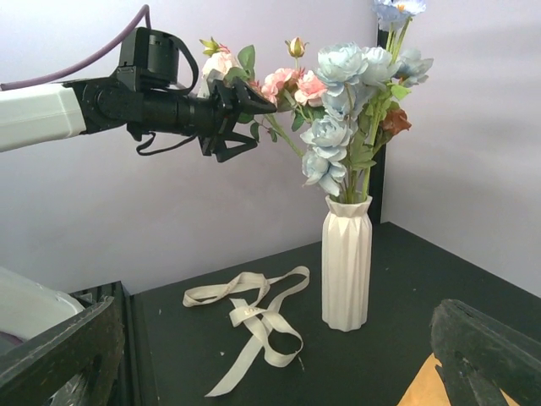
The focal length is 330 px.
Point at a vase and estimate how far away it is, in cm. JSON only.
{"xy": [347, 237], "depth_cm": 51.2}
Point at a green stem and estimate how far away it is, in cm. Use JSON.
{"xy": [279, 128], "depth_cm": 62.2}
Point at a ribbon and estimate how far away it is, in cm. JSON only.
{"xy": [245, 313], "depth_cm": 60.3}
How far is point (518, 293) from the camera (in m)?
0.642
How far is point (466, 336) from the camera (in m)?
0.078
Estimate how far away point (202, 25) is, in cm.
66.4
